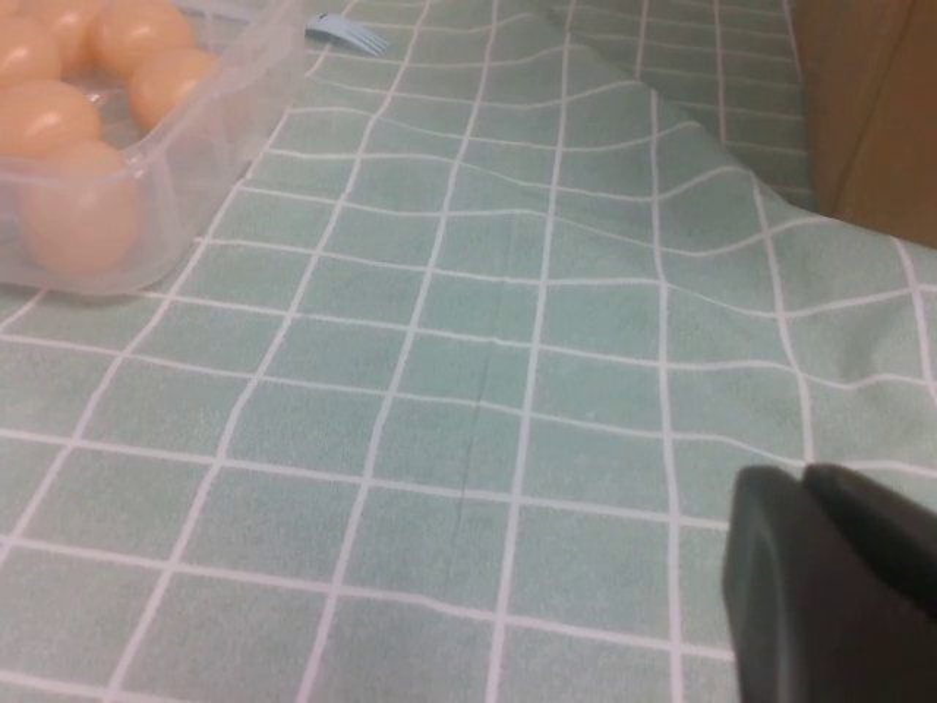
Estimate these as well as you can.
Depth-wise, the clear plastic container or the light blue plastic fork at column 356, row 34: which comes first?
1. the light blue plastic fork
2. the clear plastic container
2. the clear plastic container
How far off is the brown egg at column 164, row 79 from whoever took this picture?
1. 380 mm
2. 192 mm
1. 380 mm
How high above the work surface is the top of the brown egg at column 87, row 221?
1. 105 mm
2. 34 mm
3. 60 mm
3. 60 mm
